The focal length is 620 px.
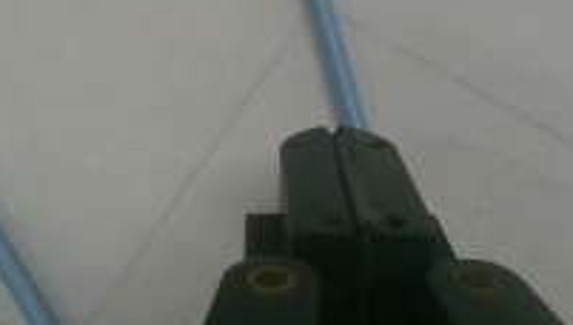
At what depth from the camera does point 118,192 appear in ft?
0.421

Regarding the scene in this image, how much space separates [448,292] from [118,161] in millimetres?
84

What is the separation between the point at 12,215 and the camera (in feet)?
0.422

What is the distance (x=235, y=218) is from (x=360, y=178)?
0.158 feet

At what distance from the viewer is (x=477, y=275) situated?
69mm

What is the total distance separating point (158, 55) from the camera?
13.5cm

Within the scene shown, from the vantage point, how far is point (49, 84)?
0.135m

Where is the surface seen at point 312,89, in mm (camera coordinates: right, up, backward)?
(5, 15, -130)

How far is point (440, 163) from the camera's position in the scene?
12.5 centimetres

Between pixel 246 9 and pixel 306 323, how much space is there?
0.299 feet

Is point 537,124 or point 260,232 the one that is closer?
point 260,232

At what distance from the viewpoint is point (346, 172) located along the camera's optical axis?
0.083 metres

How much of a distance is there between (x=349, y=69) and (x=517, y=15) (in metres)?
0.037

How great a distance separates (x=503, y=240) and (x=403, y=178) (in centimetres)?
4.7

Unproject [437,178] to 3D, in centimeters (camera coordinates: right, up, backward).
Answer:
(3.0, -0.3, -12.4)

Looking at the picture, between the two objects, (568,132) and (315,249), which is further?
(568,132)

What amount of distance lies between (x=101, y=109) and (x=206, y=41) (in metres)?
0.027

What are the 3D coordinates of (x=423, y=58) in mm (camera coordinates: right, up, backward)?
(29, 22, -130)

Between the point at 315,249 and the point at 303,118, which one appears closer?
the point at 315,249

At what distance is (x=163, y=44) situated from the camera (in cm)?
13.5

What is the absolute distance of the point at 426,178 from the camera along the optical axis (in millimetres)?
124
